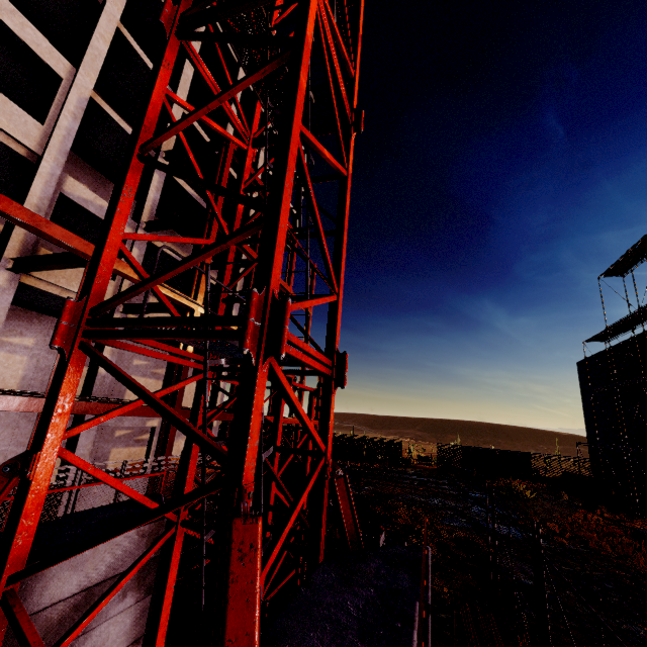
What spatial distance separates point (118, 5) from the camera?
44.9 feet

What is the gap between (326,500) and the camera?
4.59m

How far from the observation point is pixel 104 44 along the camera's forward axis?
1308cm

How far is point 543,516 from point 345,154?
21.5m

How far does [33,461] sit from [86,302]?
5.58ft

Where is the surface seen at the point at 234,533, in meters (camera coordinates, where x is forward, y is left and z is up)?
(2.23, 0.62, -1.44)

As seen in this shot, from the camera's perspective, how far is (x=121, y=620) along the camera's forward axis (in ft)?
14.4

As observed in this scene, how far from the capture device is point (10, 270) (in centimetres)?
998

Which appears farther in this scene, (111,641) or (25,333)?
(25,333)

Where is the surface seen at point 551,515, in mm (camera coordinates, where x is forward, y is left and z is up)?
(18203, -12828, -10780)

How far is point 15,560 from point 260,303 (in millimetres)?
3367

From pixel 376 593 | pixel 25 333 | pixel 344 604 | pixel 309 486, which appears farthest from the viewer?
pixel 25 333

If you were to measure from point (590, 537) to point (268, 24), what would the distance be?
20507 millimetres

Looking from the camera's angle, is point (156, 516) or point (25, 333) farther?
point (25, 333)

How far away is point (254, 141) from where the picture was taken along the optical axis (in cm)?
721

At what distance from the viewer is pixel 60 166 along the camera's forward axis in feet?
37.6

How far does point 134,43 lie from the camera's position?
14789mm

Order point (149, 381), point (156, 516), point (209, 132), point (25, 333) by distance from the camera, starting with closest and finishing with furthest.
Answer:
1. point (156, 516)
2. point (25, 333)
3. point (149, 381)
4. point (209, 132)

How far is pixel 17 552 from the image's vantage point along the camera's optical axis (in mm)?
3078

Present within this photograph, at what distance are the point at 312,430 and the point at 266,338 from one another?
1846mm

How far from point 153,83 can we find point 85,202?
33.7 feet

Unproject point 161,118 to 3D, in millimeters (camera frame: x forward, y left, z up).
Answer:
(16547, 8299, 10471)

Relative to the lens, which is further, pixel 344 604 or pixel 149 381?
pixel 149 381
